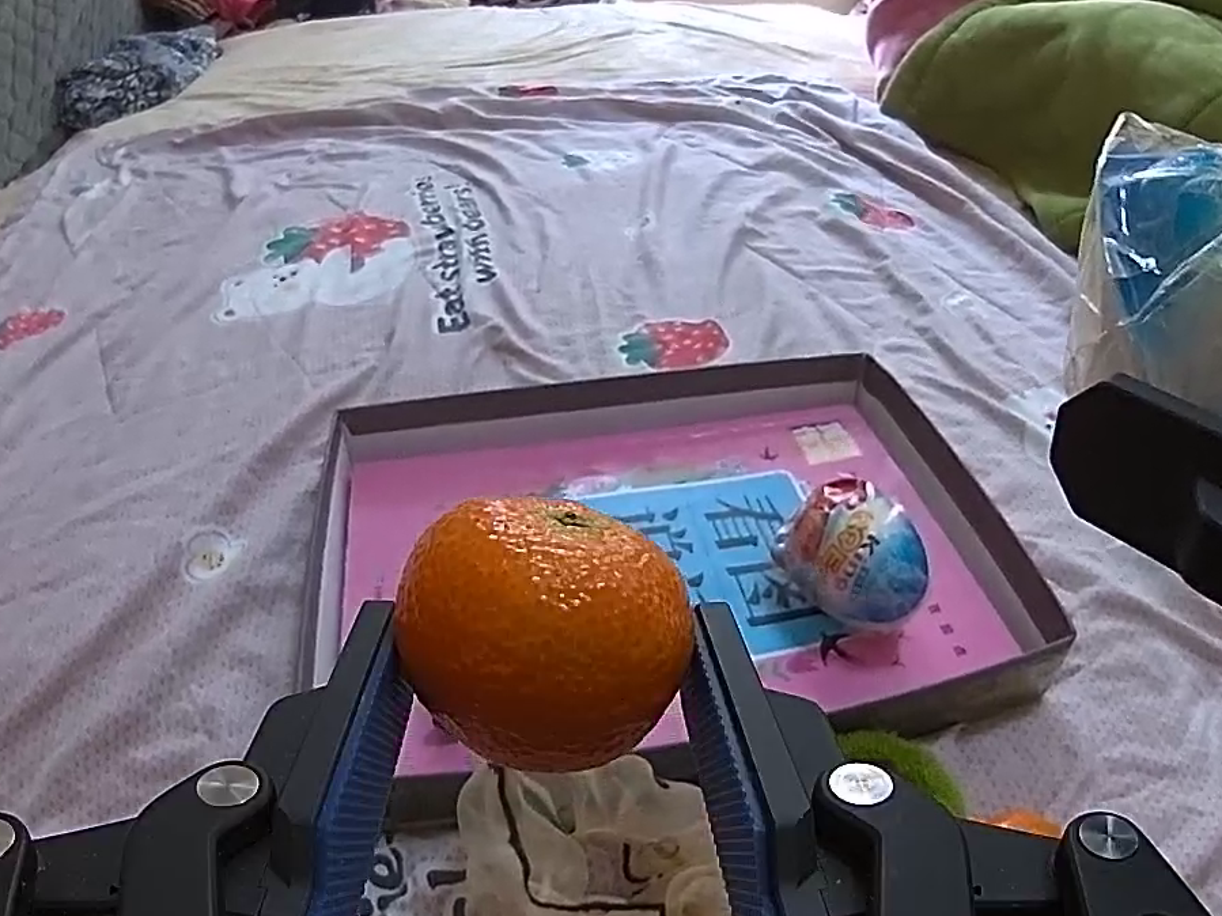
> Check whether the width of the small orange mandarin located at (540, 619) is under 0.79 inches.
no
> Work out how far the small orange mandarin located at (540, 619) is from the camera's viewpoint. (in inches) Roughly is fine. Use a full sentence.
The z-distance from the camera to the small orange mandarin located at (540, 619) is 4 inches.
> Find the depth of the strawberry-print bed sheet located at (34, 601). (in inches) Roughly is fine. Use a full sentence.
Seen from the camera, the strawberry-print bed sheet lies at a depth of 14 inches.
